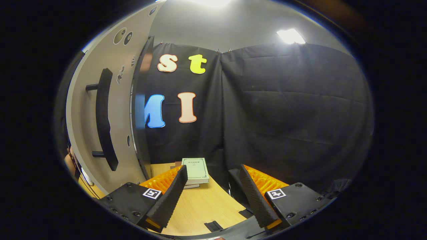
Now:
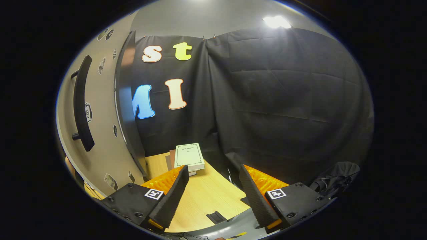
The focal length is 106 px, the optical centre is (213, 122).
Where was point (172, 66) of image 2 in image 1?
[186, 78]
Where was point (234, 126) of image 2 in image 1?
[240, 144]
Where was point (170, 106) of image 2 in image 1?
[180, 119]
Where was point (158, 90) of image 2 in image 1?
[170, 102]
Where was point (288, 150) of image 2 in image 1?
[289, 170]
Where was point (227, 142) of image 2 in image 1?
[231, 158]
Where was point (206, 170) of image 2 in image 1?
[210, 184]
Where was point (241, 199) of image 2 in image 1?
[239, 212]
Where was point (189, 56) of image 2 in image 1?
[203, 69]
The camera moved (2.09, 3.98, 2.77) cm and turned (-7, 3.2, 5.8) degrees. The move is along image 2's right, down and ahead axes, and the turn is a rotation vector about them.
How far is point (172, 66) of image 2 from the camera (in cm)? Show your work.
Match in image 1: (186, 78)
Lens distortion: too large to triangulate
Depth ~ 70.8 cm
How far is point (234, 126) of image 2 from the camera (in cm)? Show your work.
Match in image 1: (240, 144)
Lens distortion: small
Without the rotation = (240, 144) rotated by (7, -3.2, -5.8) degrees = (235, 128)
Disparity in y = 128 - 126 = 2 px, too small to triangulate
Depth ~ 78.0 cm
